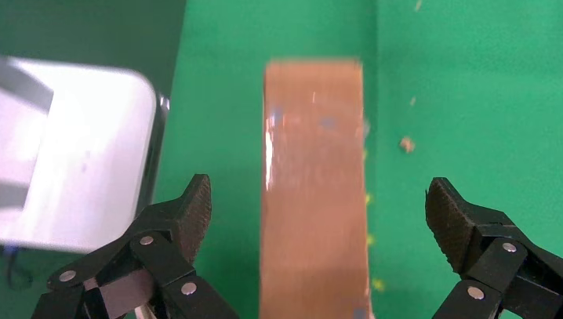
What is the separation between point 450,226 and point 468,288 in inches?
1.95

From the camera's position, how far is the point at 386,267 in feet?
1.087

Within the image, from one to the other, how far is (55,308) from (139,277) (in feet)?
0.072

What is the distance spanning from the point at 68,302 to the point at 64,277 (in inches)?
0.50

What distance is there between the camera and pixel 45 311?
0.077m

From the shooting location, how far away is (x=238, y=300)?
0.321 m

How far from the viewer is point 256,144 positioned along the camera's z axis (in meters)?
0.354

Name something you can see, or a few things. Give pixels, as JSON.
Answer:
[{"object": "box", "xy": [314, 211]}]

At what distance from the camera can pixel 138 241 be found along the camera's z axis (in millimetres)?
102

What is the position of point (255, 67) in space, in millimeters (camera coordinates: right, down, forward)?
(-28, -100, 373)

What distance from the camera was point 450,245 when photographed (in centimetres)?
12.6

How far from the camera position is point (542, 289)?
88 millimetres

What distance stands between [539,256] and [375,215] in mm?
256

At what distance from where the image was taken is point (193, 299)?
7.8 cm

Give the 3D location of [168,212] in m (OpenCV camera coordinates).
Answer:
(-0.038, 0.018, 0.118)
